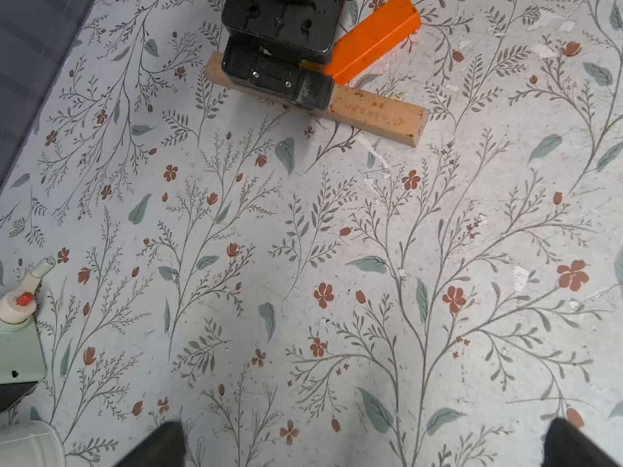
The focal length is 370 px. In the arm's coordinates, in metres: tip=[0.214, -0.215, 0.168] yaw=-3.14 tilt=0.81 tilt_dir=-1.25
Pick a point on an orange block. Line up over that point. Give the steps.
Orange block: at (384, 28)
Where the gripper would land: (437, 384)
Gap right in the image ≈ -0.023 m
Gap up in the image ≈ 0.253 m
Image right, in the arm's axes = (cos(yaw), sin(yaw)) = (cos(-3.14), sin(-3.14)) = (-1.000, -0.002)
Image up, in the arm's axes = (-sin(yaw), cos(yaw)) = (0.002, -1.000)
Move = gap right × image right + gap up × image up = -0.023 × (-1.000, -0.002) + 0.253 × (0.002, -1.000) = (0.024, -0.253) m
Target = tip + move = (0.214, -0.215) + (0.024, -0.253) = (0.238, -0.468) m
Distance to move = √(0.024² + (-0.253)²) = 0.254 m
Lined up before the move (within 0.02 m)? 0.254 ≥ 0.02, so no
